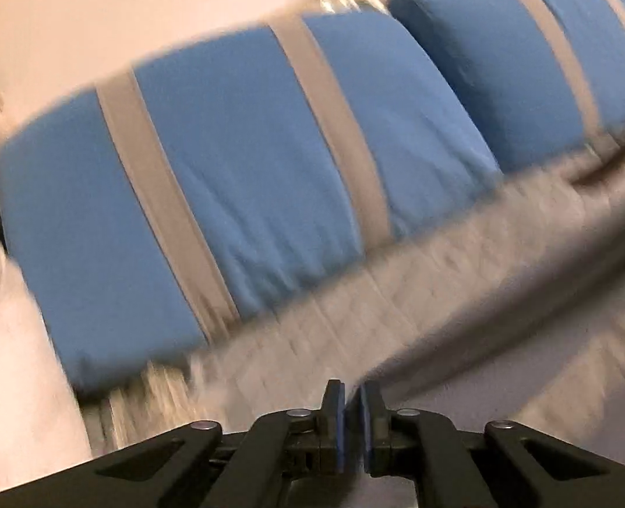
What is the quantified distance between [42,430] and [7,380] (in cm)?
5.2

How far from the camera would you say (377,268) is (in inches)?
19.56

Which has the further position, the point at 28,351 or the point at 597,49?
the point at 597,49

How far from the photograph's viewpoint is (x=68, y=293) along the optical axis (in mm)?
388

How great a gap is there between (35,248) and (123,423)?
201mm

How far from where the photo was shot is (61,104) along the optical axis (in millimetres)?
421

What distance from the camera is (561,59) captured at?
20.78 inches

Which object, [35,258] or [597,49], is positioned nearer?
[35,258]

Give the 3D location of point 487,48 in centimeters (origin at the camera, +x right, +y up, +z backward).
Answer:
(23.3, 28.9, -51.8)

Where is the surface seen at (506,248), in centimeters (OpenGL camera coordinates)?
(20.6, 0.9, -43.2)

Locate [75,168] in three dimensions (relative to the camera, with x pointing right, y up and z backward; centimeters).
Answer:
(-24.9, 9.3, -40.2)

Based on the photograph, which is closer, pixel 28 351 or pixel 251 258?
pixel 28 351

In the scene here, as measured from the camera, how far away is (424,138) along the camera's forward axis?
0.50m

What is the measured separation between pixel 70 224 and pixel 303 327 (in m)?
0.27

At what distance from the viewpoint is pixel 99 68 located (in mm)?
703

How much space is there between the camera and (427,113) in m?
0.50

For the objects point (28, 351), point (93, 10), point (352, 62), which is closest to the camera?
point (28, 351)

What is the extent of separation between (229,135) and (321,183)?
11.2 cm

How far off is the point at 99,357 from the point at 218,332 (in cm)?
13.5

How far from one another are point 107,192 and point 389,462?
405 mm

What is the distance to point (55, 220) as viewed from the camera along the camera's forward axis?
393mm

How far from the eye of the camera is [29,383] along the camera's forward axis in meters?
0.30

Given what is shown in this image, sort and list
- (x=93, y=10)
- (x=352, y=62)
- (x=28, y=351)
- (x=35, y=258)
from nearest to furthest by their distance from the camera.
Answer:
1. (x=28, y=351)
2. (x=35, y=258)
3. (x=352, y=62)
4. (x=93, y=10)
